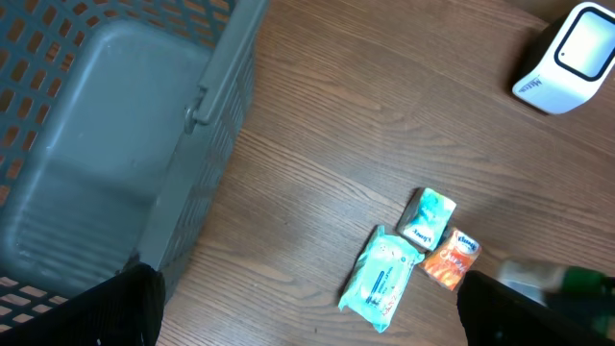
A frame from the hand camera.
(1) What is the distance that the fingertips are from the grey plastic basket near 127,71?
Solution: around 447mm
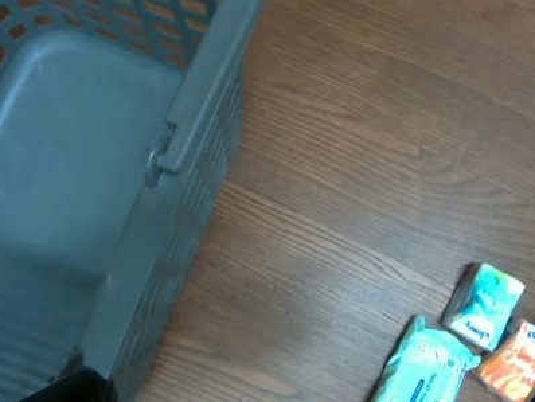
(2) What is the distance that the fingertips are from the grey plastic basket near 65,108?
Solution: around 445mm
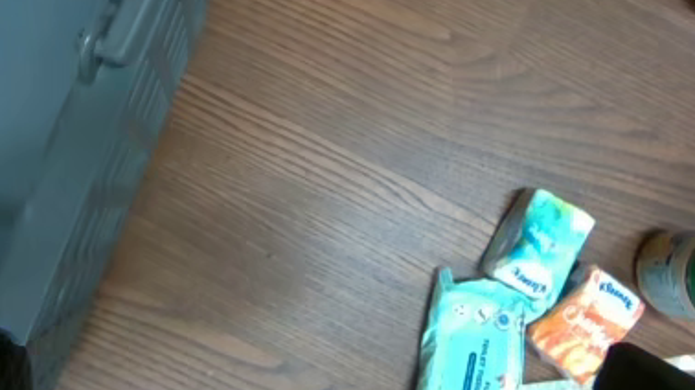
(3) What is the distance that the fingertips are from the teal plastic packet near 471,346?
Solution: around 368mm
